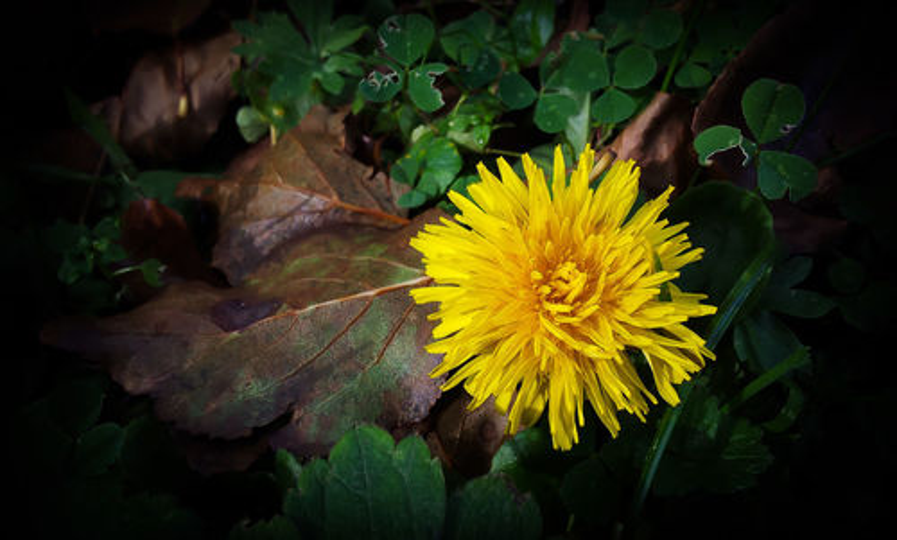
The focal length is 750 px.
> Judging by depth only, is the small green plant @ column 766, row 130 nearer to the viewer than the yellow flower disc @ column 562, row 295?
nope
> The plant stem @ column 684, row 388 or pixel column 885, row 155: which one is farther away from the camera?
pixel column 885, row 155
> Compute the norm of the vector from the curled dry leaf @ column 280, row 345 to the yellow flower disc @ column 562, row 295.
approximately 1.9 in
